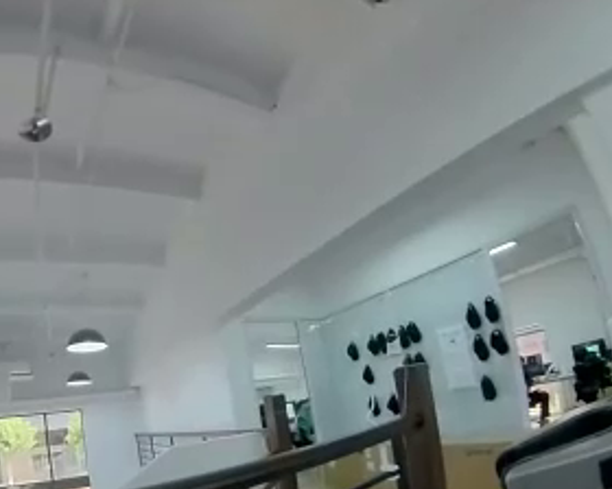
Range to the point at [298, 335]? 14.9ft
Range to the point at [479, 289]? 10.9ft
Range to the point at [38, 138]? 5.3ft
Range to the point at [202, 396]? 11.8ft
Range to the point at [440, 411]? 10.6ft
